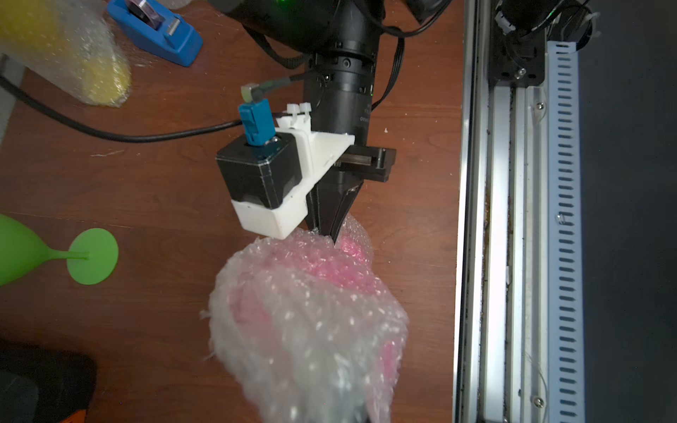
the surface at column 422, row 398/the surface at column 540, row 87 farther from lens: The surface at column 540, row 87.
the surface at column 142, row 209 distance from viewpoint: 0.343 meters.
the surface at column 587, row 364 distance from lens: 0.281 meters.
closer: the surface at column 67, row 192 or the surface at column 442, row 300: The surface at column 442, row 300.
